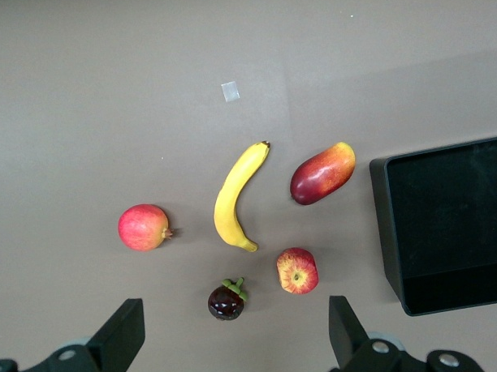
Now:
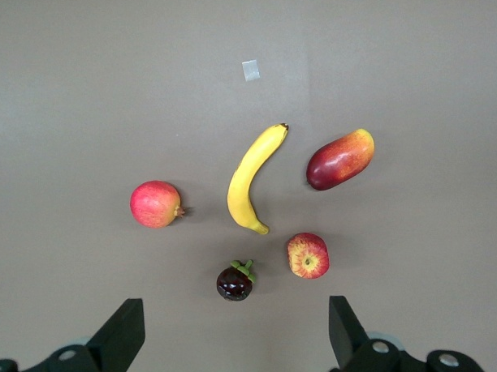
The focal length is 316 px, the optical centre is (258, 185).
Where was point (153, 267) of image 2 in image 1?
[145, 290]
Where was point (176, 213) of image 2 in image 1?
[164, 235]
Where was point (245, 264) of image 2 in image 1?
[236, 282]
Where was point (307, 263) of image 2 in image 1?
[296, 279]
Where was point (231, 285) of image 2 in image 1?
[223, 305]
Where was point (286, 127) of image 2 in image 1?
[267, 145]
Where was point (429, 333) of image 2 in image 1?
[427, 343]
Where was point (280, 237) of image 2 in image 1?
[269, 253]
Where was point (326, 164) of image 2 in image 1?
[308, 179]
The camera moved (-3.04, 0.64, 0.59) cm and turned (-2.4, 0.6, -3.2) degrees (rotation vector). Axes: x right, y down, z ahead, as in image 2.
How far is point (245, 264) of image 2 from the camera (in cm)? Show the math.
Match in image 1: (236, 282)
Lens distortion: small
Without the rotation = (236, 282) rotated by (2.4, -0.6, 3.2) degrees = (228, 266)
Shift in x = 228 - 245 = -17 px
Pixels from centre = 228 - 258 = -30 px
Depth = (focal length * move right - pixels from centre * move ahead) / shift = (316 * (-3.04) - (-30) * 0.59) / (-17) = (-960.64 - (-17.7)) / (-17) = -942.94 / (-17) = 55.5 cm
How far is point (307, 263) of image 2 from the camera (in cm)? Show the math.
Match in image 1: (296, 279)
Lens distortion: small
Without the rotation = (296, 279) rotated by (2.4, -0.6, 3.2) degrees = (287, 267)
Shift in x = 287 - 307 = -20 px
Pixels from centre = 287 - 258 = 29 px
Depth = (focal length * move right - pixels from centre * move ahead) / shift = (316 * (-3.04) - 29 * 0.59) / (-20) = (-960.64 - 17.11) / (-20) = -977.75 / (-20) = 48.9 cm
